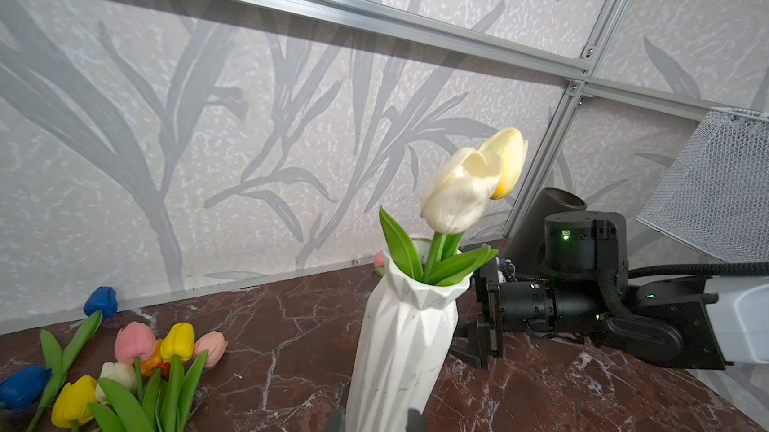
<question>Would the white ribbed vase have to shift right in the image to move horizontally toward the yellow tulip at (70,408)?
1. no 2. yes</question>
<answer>1.</answer>
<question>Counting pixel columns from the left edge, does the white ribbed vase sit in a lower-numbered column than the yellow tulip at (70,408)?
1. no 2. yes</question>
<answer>1.</answer>
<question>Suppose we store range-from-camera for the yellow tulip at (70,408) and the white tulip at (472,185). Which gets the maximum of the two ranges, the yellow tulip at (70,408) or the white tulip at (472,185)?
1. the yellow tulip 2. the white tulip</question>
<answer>1.</answer>
